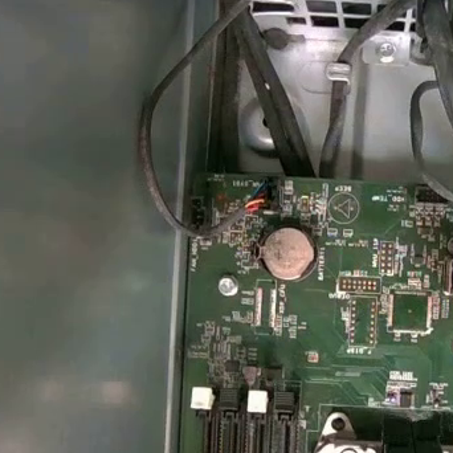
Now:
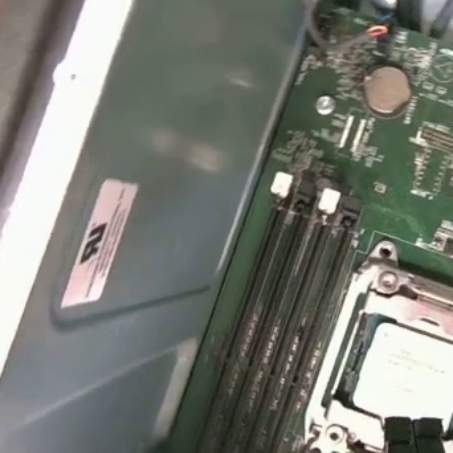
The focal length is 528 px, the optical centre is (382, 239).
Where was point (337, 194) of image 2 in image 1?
[263, 393]
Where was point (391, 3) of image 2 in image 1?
[269, 144]
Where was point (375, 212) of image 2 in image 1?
[315, 385]
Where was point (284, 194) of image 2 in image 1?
[207, 407]
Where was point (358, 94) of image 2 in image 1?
[260, 265]
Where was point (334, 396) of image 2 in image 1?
out of view
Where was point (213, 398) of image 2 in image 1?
out of view
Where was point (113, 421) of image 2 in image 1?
out of view
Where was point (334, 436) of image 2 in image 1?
out of view
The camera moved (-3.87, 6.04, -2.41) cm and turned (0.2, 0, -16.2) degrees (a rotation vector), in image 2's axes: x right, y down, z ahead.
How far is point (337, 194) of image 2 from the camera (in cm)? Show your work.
Match in image 1: (263, 393)
Lens distortion: small
Corrected for the turn = (263, 393) rotated by (-0.2, 0, 16.2) degrees = (224, 356)
Disparity in y = 356 - 194 = 162 px
Pixels from centre = 356 - 239 = 117 px
Depth = (focal length · move down - pixels from centre · move ahead) / disparity = (528 · 6.04 - 117 · (-2.41)) / 162 = (3189.12 - (-281.97)) / 162 = 3471.09 / 162 = 21.4 cm
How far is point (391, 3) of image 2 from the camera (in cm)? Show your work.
Match in image 1: (269, 144)
Lens distortion: small
Corrected for the turn = (269, 144) rotated by (-0.2, 0, 16.2) degrees = (300, 118)
Disparity in y = 118 - 3 = 115 px
Pixels from centre = 118 - 239 = -121 px
Depth = (focal length · move down - pixels from centre · move ahead) / disparity = (528 · 6.04 - (-121) · (-2.41)) / 115 = (3189.12 - 291.61) / 115 = 2897.51 / 115 = 25.2 cm
